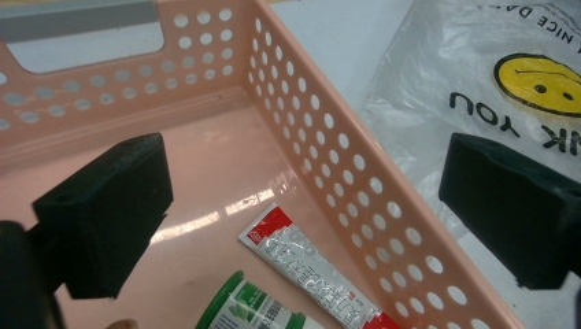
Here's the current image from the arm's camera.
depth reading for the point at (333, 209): 0.20 m
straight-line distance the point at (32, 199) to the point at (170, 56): 0.12 m
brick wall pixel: Not in this picture
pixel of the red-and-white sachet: (311, 270)
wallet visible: False
